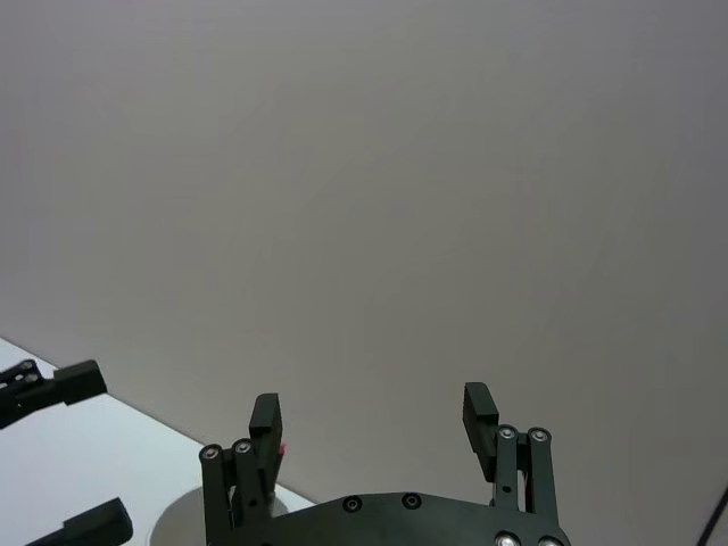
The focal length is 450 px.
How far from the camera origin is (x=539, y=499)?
0.397 ft

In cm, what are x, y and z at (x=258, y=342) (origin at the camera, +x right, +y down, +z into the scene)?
(-9.6, 6.5, 42.1)

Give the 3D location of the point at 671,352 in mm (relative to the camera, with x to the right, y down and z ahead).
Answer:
(190, 48, 271)

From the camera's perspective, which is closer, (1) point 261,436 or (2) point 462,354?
(1) point 261,436

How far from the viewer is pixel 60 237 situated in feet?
1.659

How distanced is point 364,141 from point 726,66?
207 millimetres

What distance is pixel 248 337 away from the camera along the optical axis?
425mm

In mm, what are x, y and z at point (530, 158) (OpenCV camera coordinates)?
(106, -71, 277)

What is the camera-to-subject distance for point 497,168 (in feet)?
0.943

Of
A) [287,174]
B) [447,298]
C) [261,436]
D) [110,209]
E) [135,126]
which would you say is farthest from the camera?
[110,209]

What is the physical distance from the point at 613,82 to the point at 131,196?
0.418 meters

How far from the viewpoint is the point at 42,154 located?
0.480 meters

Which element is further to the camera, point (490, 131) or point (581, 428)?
point (581, 428)

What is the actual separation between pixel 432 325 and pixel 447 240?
6.7cm

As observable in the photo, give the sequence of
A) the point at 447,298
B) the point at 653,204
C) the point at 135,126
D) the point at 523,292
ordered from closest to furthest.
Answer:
the point at 653,204
the point at 523,292
the point at 447,298
the point at 135,126

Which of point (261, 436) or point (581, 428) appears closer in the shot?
point (261, 436)

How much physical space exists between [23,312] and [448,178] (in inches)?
22.90

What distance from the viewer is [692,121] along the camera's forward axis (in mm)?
237

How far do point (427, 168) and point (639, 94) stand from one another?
128 millimetres

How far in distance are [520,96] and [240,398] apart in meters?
0.368

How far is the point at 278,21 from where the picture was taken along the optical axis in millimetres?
327

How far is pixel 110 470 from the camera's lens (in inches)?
17.42

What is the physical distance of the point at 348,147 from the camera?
330mm
